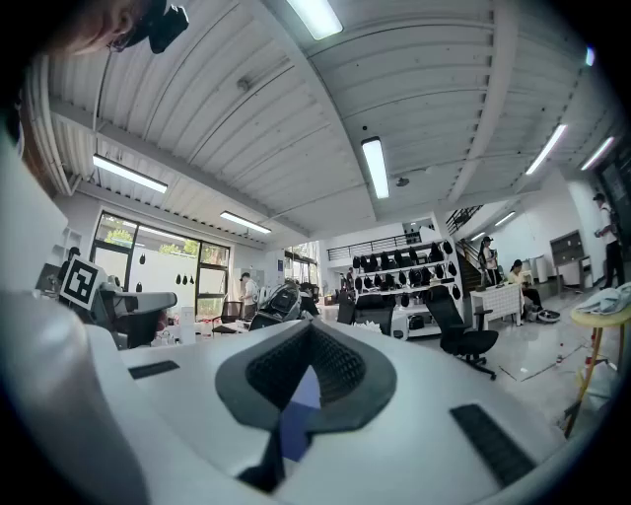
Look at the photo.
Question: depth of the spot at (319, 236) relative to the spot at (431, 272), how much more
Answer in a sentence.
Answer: Seen from the camera, the spot at (319, 236) lies further off than the spot at (431, 272) by about 6.1 ft.

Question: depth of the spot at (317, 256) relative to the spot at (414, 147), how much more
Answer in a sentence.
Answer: Seen from the camera, the spot at (317, 256) lies further off than the spot at (414, 147) by about 19.3 ft.

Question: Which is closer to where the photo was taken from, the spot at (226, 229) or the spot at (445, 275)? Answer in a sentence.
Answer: Comparing the spot at (226, 229) with the spot at (445, 275), the nearer to the camera is the spot at (445, 275).

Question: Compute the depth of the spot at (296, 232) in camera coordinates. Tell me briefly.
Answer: The depth at the spot at (296, 232) is 12.9 ft.

